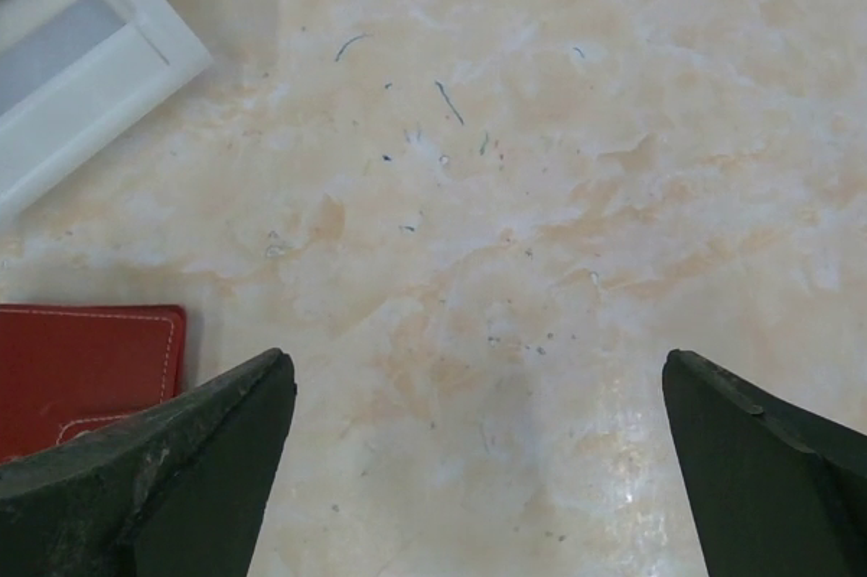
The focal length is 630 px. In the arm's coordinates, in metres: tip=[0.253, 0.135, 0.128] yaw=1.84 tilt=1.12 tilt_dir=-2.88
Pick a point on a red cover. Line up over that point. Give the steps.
Red cover: at (82, 364)
Where the gripper would land: (481, 393)
Error right in the picture ~ -0.152 m
Error up in the picture ~ 0.008 m
Picture right, in the arm's axes = (cos(yaw), sin(yaw)) = (cos(1.84), sin(1.84)) = (-0.266, 0.964)
Picture up, in the arm's axes = (-sin(yaw), cos(yaw)) = (-0.964, -0.266)
Move = error right * picture right + error up * picture up = -0.152 * (-0.266, 0.964) + 0.008 * (-0.964, -0.266) = (0.033, -0.149) m
New position = tip + move = (0.253, 0.135) + (0.033, -0.149) = (0.286, -0.014) m
Distance to move = sqrt(0.033**2 + (-0.149)**2) = 0.153 m
Lined up to begin with (within 0.02 m)? 0.153 >= 0.02, so no
